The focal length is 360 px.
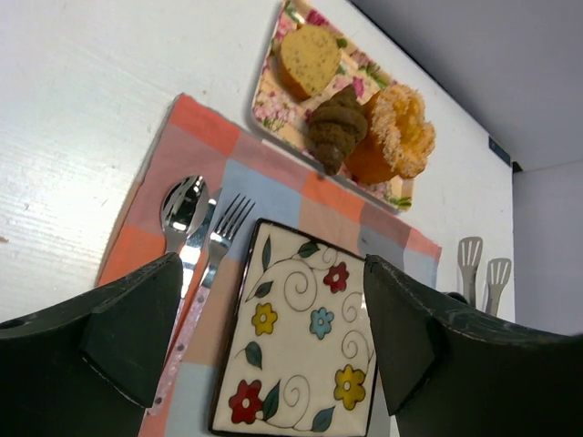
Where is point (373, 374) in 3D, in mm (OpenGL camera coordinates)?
(112, -191, -444)

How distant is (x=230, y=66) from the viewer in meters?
0.41

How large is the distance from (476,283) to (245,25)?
1.929 ft

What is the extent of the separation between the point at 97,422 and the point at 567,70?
0.81m

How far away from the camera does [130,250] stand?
0.31m

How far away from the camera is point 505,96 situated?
0.70 meters

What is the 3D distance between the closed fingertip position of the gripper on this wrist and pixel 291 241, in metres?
0.25

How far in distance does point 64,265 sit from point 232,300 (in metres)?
0.15

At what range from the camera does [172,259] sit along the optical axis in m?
0.14

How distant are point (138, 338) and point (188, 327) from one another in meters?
0.24

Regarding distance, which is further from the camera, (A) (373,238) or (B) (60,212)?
(A) (373,238)

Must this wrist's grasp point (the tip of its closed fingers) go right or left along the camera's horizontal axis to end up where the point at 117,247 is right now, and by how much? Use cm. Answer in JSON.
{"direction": "left", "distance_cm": 13.7}

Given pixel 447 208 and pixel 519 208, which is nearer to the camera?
pixel 447 208

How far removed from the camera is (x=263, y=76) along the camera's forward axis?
1.409 feet

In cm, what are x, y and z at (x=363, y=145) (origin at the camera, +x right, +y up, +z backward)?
(10.1, 9.8, -45.7)

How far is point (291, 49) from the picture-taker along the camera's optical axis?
433 millimetres

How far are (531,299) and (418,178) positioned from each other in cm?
43.3

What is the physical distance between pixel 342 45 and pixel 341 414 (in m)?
0.49

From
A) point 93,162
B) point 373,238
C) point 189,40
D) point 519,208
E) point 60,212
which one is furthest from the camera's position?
point 519,208

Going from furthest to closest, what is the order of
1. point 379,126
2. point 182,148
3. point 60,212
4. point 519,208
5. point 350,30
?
point 519,208 → point 350,30 → point 379,126 → point 182,148 → point 60,212

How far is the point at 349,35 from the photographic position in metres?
0.55

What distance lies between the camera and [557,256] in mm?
761

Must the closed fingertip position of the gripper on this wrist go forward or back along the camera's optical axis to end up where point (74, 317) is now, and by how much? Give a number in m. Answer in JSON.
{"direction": "back", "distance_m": 0.069}

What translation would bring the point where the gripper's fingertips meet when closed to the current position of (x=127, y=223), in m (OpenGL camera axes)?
(-0.132, 0.015, -0.160)

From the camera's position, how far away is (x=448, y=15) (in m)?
0.58

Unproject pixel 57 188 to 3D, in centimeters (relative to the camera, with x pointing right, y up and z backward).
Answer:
(-18.6, 2.7, -29.1)

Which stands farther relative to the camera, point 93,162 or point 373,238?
point 373,238
